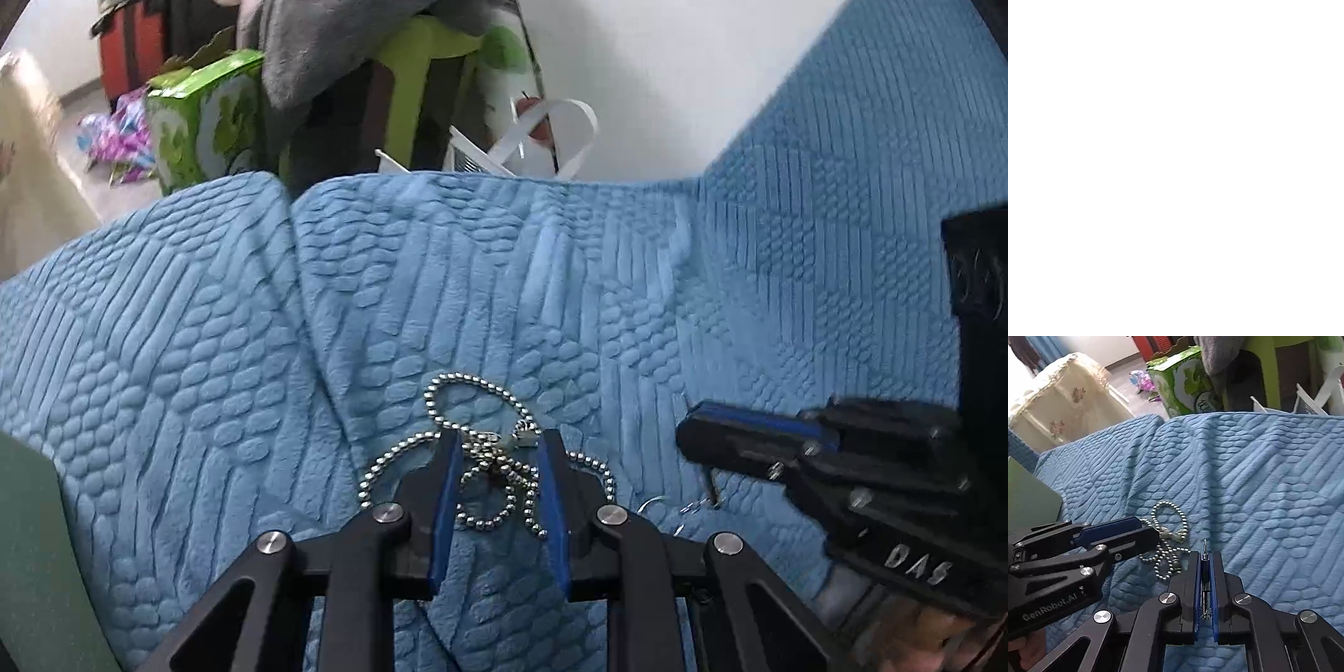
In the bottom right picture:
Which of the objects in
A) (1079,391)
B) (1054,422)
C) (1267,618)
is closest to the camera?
(1267,618)

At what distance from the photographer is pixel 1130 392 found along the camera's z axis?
4.239ft

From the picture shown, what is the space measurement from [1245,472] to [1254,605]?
0.135 meters

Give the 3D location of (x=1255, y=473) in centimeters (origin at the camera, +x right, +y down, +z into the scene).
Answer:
(7.2, -2.8, 18.0)

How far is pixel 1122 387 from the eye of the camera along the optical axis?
4.694 ft

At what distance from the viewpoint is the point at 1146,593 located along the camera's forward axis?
0.166m

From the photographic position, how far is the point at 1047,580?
3.56 inches

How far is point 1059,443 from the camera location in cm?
51.1

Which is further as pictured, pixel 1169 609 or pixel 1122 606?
pixel 1122 606

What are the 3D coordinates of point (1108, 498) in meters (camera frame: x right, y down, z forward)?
(-0.080, -0.006, 0.238)

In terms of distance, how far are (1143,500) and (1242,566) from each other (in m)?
0.116

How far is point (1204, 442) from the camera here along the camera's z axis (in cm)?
21.1

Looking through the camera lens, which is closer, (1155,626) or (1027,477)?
(1155,626)

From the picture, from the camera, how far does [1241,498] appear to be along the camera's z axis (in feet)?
0.574

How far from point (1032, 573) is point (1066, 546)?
0.057 m

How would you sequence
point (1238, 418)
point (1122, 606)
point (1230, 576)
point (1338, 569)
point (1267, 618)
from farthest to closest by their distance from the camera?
point (1238, 418) → point (1122, 606) → point (1338, 569) → point (1230, 576) → point (1267, 618)

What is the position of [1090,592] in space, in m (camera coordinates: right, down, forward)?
(-0.045, 0.044, 0.094)

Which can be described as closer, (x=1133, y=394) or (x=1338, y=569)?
(x=1338, y=569)

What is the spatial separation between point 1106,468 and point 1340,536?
0.895 ft

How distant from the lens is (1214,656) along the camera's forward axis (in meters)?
0.122

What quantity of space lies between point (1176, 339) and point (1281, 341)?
97.0 centimetres

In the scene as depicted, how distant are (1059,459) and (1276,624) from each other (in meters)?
0.436

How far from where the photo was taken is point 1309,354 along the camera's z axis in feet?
1.272
